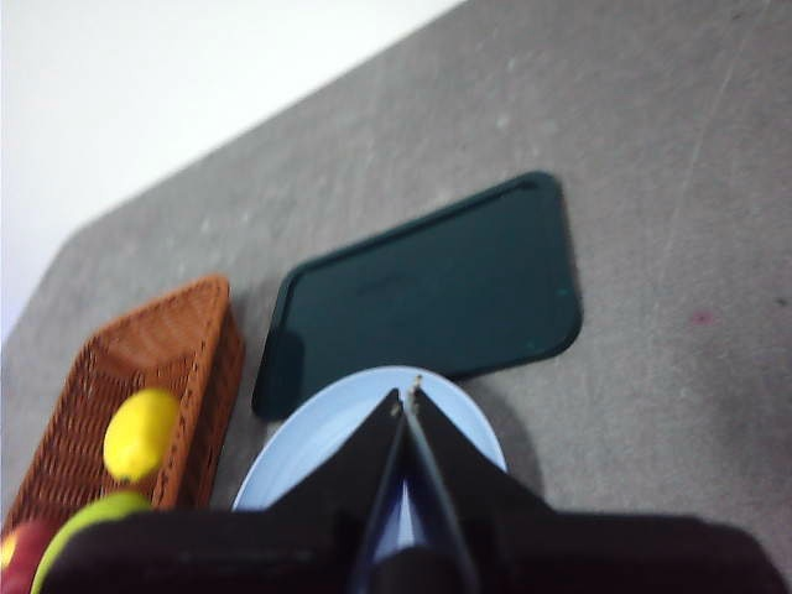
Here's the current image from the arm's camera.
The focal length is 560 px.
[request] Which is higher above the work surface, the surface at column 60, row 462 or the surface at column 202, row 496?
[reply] surface at column 60, row 462
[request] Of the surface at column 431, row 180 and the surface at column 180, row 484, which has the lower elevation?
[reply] surface at column 431, row 180
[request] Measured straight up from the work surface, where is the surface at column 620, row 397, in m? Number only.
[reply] 0.000
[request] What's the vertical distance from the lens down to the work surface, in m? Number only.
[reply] 0.288
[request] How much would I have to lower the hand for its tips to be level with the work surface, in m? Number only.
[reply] 0.190
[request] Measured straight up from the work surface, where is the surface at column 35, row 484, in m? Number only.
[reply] 0.062
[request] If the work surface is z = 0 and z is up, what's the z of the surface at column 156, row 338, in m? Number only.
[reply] 0.037
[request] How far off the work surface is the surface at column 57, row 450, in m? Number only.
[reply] 0.056
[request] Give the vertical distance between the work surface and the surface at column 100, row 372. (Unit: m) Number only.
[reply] 0.047
